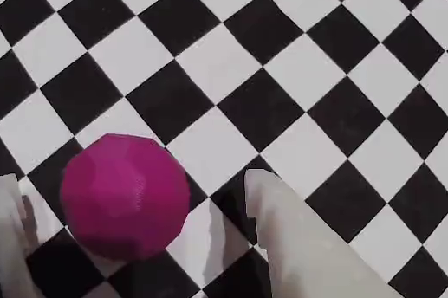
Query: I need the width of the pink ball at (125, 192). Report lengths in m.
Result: roughly 0.033 m
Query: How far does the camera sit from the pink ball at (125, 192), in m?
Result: roughly 0.106 m
